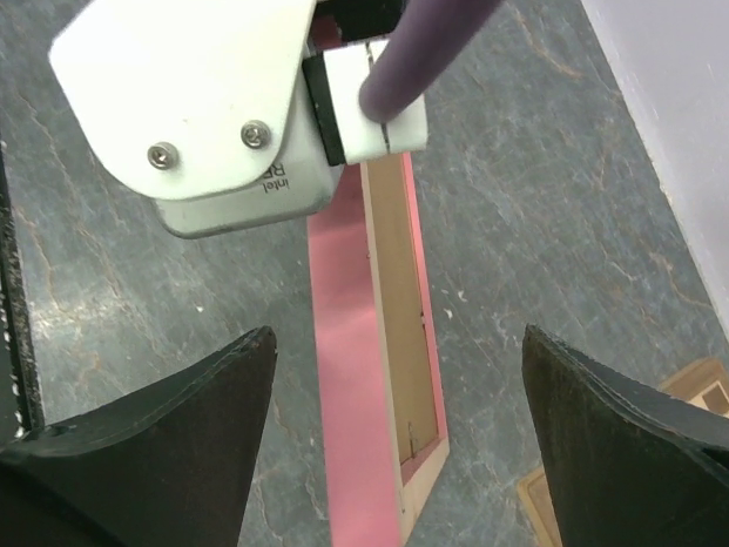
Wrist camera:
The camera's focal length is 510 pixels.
Measured in 3D, the distance from the surface at <632, 511> to the surface at <255, 105> is 98 mm.
As the crow flies, the surface at <567, 517> to the surface at <101, 67> is 132 mm.
The estimated distance from the surface at <102, 260> to the surface at <589, 328> is 482 mm.
